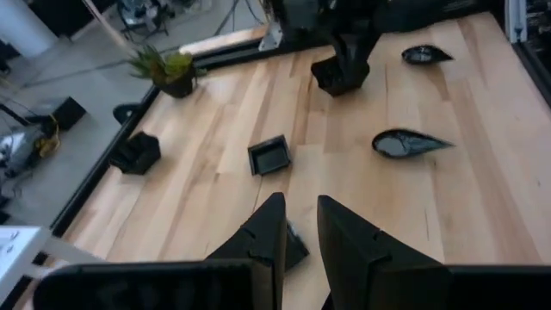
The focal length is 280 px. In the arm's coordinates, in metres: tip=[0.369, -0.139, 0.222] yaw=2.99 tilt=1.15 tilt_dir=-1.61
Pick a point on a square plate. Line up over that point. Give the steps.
Square plate: pixel (293, 245)
Where the gripper would land: below the image
Offset right in the image ≈ -0.045 m
Offset up in the image ≈ 0.090 m
Image right, in the arm's axes = (cos(yaw), sin(yaw)) = (cos(2.99), sin(2.99)) = (-0.989, 0.151)
Image up, in the arm's axes = (-sin(yaw), cos(yaw)) = (-0.151, -0.989)
Move = offset right · image right + offset up · image up = -0.045 · (-0.989, 0.151) + 0.090 · (-0.151, -0.989) = (0.031, -0.096) m
Goal = tip + move = (0.369, -0.139) + (0.031, -0.096) = (0.400, -0.235) m
Length of the move = √(0.031² + (-0.096)²) = 0.101 m
Lined up before moving (within 0.02 m)? 0.101 ≥ 0.02, so no
